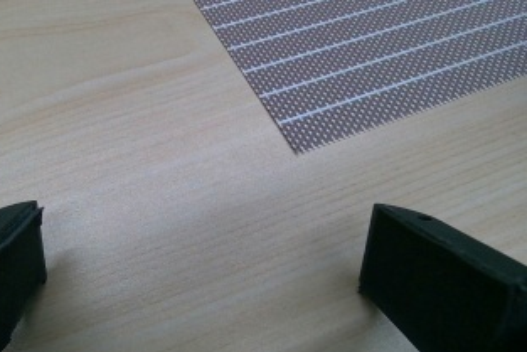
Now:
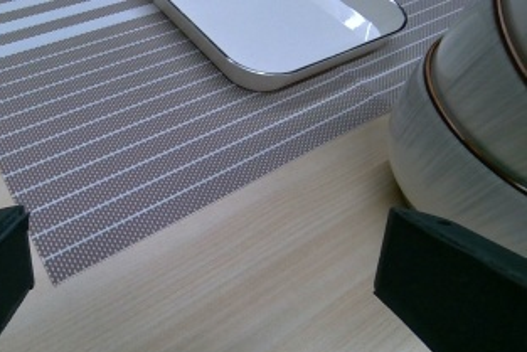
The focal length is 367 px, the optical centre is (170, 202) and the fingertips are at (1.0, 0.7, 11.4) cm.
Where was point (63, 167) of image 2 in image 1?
[287, 25]
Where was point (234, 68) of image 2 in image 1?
out of view
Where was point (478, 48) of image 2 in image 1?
out of view
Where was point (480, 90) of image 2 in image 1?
out of view
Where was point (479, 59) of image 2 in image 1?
out of view
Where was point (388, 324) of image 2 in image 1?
out of view
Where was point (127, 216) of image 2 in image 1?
[372, 89]
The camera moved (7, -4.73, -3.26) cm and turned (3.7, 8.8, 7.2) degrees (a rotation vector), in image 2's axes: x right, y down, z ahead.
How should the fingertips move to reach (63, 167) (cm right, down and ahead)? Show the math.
Same point in image 1: (287, 25)
Lens distortion: small
With the camera's turn undone = (287, 25) rotated by (-3.7, -8.8, -7.2) degrees = (205, 49)
Disparity in x = 205 - 63 = 142 px
Pixels from centre = 205 - 170 = 35 px
Depth = (focal length * move right - pixels from centre * move ahead) / disparity = (367 * 7 - 35 * (-3.26)) / 142 = (2569 - (-114.1)) / 142 = 2683.1 / 142 = 18.9 cm
Right of the camera = (x - centre x) * depth / focal length = (63 - 170) * 18.9 / 367 = -5.5 cm
Down from the camera = (y - centre y) * depth / focal length = (167 - 202) * 18.9 / 367 = -1.8 cm
Offset = (right, down, depth) - fingertips = (-5.5, -1.8, 18.9) - (1.0, 0.7, 11.4) = (-6.5, -2.5, 7.5) cm
Between the fingers? no
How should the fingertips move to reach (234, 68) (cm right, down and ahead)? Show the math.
Same point in image 1: out of view, so can't triangulate
Depth by eye ≈ 21.7 cm
Right of the camera = (x - centre x) * depth / focal length = (234 - 170) * 21.7 / 367 = 3.8 cm
Down from the camera = (y - centre y) * depth / focal length = (68 - 202) * 21.7 / 367 = -7.9 cm
Offset = (right, down, depth) - fingertips = (3.8, -7.9, 21.7) - (1.0, 0.7, 11.4) = (2.8, -8.6, 10.3) cm
Between the fingers? no
